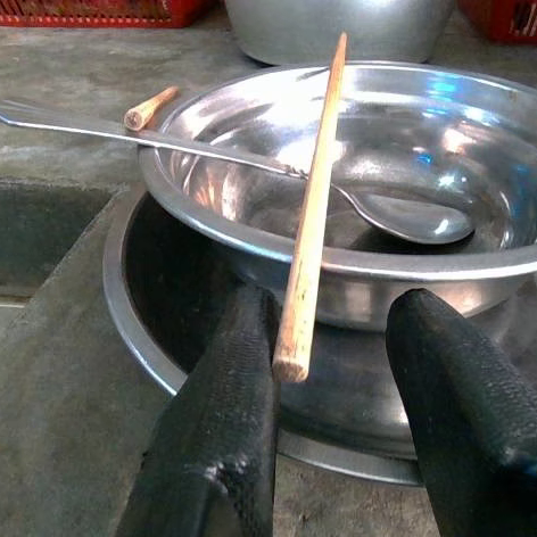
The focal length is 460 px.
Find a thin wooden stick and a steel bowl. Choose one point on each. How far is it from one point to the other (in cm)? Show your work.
Thin wooden stick: at (292, 352), depth ≈ 7.6 cm
Steel bowl: at (278, 31), depth ≈ 35.2 cm
Offset in the image plane ≈ 19.6 cm
Depth offset = 35.2 - 7.6 = 27.6 cm
Straight-line distance = √(offset in the image plane² + depth offset²) = √(19.6² + 27.6²) = 33.9 cm
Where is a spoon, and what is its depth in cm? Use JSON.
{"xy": [421, 222], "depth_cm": 18.1}
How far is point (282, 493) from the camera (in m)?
0.112
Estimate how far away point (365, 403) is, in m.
0.131
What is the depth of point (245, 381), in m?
0.068
